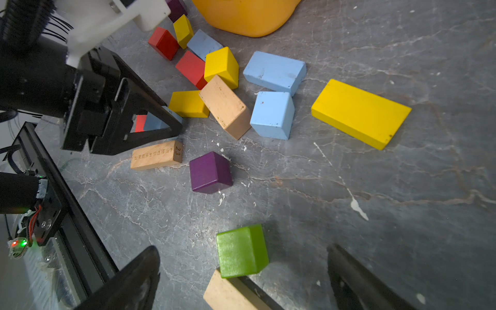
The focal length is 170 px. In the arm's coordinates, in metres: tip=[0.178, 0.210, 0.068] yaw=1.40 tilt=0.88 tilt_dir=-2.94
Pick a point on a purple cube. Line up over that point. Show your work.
Purple cube: at (210, 173)
Where the gripper would land: (272, 241)
Offset right in the image ~ -0.046 m
Offset up in the image ~ 0.052 m
Image right, in the arm's axes = (cos(yaw), sin(yaw)) = (cos(1.40), sin(1.40)) = (0.170, 0.985)
Image up, in the arm's axes = (-sin(yaw), cos(yaw)) = (-0.985, 0.170)
Move = offset right * image right + offset up * image up = -0.046 * (0.170, 0.985) + 0.052 * (-0.985, 0.170) = (-0.059, -0.036) m
Target = tip + move = (0.178, 0.210) + (-0.059, -0.036) = (0.119, 0.174) m
Distance to move = sqrt((-0.059)**2 + (-0.036)**2) = 0.069 m
Lined up before the move (within 0.02 m)? 0.069 >= 0.02, so no
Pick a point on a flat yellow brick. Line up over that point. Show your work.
Flat yellow brick: at (359, 112)
Where the gripper would land: (272, 241)
Offset right in the image ~ 0.077 m
Offset up in the image ~ 0.089 m
Image right, in the arm's axes = (cos(yaw), sin(yaw)) = (cos(1.40), sin(1.40)) = (0.170, 0.985)
Image up, in the arm's axes = (-sin(yaw), cos(yaw)) = (-0.985, 0.170)
Move = offset right * image right + offset up * image up = 0.077 * (0.170, 0.985) + 0.089 * (-0.985, 0.170) = (-0.075, 0.091) m
Target = tip + move = (0.178, 0.210) + (-0.075, 0.091) = (0.103, 0.301) m
Distance to move = sqrt((-0.075)**2 + 0.091**2) = 0.118 m
Lined up before the move (within 0.02 m)? 0.118 >= 0.02, so no
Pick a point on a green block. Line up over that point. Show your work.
Green block: at (241, 251)
Where the gripper would land: (272, 241)
Offset right in the image ~ -0.015 m
Offset up in the image ~ -0.005 m
Image right, in the arm's axes = (cos(yaw), sin(yaw)) = (cos(1.40), sin(1.40)) = (0.170, 0.985)
Image up, in the arm's axes = (-sin(yaw), cos(yaw)) = (-0.985, 0.170)
Move = offset right * image right + offset up * image up = -0.015 * (0.170, 0.985) + (-0.005) * (-0.985, 0.170) = (0.002, -0.016) m
Target = tip + move = (0.178, 0.210) + (0.002, -0.016) = (0.180, 0.194) m
Distance to move = sqrt(0.002**2 + (-0.016)**2) = 0.016 m
Lined up before the move (within 0.02 m)? 0.016 < 0.02, so yes
